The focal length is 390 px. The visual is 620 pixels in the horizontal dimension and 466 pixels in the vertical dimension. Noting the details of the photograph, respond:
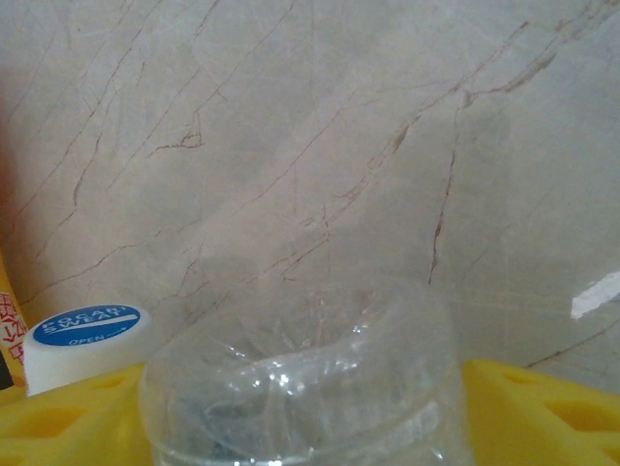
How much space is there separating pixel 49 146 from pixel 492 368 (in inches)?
6.09

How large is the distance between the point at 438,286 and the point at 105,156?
114 millimetres

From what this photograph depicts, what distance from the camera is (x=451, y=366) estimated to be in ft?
0.332

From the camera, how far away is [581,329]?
9.3cm

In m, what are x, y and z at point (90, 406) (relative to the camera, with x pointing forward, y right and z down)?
(0.069, -0.040, 0.031)

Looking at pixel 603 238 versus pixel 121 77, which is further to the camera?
pixel 121 77

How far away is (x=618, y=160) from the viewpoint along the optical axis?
8.6 centimetres

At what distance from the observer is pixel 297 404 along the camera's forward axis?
0.330ft

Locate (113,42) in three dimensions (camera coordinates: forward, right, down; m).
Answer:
(0.121, -0.062, -0.060)

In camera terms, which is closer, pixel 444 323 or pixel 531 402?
pixel 531 402

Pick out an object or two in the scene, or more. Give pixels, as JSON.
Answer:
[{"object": "clear bottle", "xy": [301, 391]}]

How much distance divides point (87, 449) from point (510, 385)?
76 mm

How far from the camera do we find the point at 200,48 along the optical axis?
11.2cm

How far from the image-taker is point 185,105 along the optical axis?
4.59 inches

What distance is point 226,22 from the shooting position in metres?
0.108

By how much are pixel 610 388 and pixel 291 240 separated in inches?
3.47

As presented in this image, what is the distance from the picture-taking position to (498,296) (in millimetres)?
98
